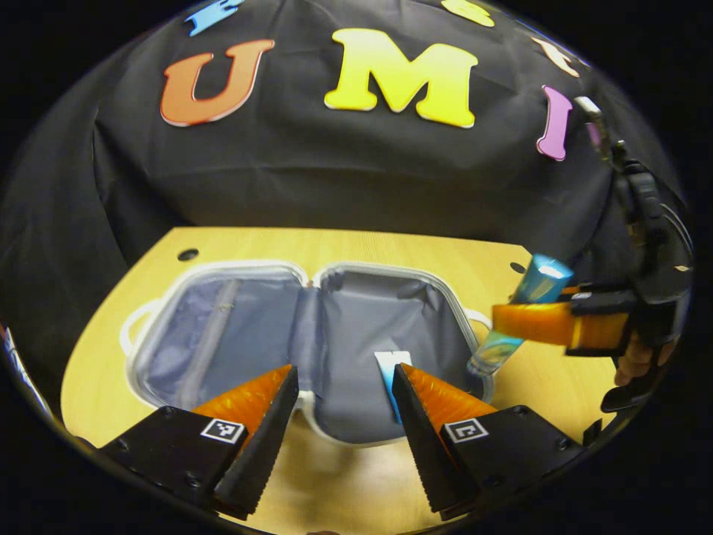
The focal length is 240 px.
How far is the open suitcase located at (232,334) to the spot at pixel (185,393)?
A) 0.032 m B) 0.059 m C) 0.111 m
C
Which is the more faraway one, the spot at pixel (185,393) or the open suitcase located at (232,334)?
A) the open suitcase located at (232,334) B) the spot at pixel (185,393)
A
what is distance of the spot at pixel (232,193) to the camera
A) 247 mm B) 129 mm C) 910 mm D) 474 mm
D
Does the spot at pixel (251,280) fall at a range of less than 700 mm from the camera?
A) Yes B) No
A
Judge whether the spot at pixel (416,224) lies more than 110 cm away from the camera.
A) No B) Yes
A
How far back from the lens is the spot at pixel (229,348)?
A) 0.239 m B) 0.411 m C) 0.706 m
A
